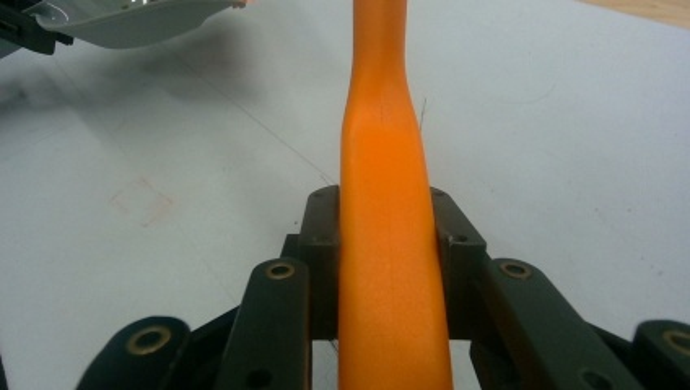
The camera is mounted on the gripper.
<question>Give me the depth of the spot at (323, 44). Use mm.</question>
<answer>~332 millimeters.</answer>
<question>Depth of the spot at (643, 54) from the viewer? Use mm.</question>
<answer>~273 millimeters.</answer>
<question>Work out how far the spot at (313, 70) is from the spot at (119, 179). Use mm.</question>
<answer>~176 millimeters.</answer>
<question>What's the camera depth reading for the spot at (205, 38)? Use mm.</question>
<answer>~366 millimeters.</answer>
<question>Depth of the spot at (583, 221) from the viewer? Use mm.</question>
<answer>~195 millimeters.</answer>
